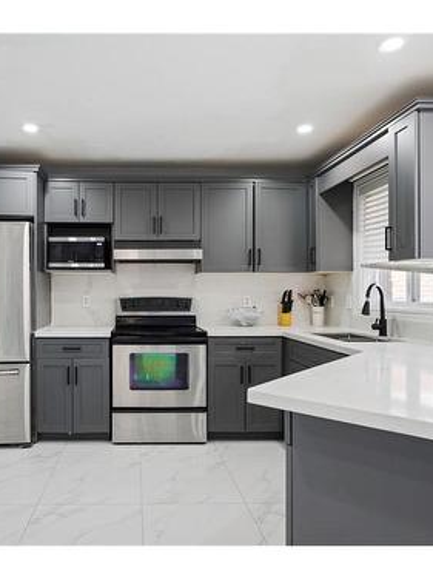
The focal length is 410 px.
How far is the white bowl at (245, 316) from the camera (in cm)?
409.0
